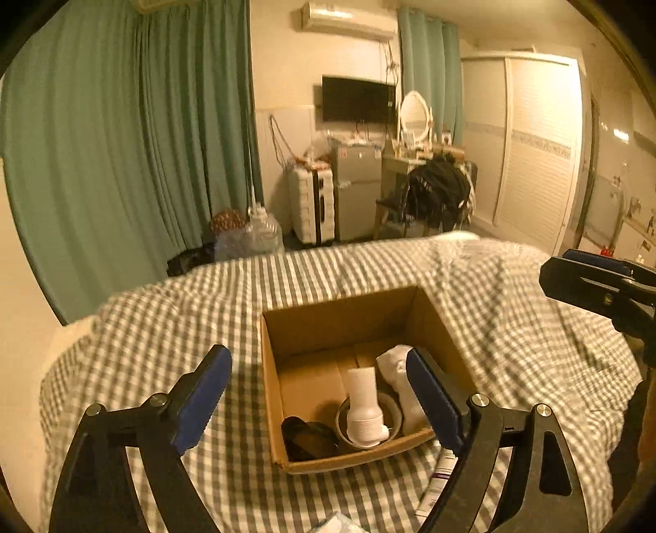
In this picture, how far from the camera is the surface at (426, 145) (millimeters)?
2044
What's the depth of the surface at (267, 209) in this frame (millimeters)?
2145
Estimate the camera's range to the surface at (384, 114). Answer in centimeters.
190.7
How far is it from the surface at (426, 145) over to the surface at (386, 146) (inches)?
17.1
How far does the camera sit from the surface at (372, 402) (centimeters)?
26.3
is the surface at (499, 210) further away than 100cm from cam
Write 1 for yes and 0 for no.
1
